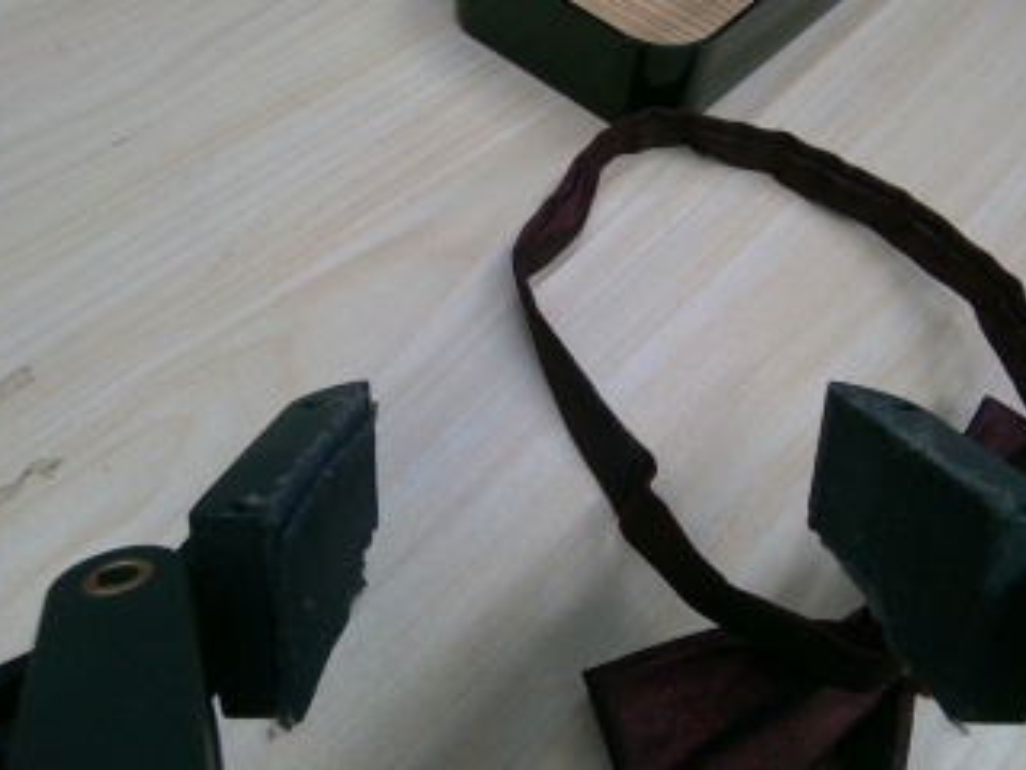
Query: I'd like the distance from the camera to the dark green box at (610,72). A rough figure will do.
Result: 199 mm
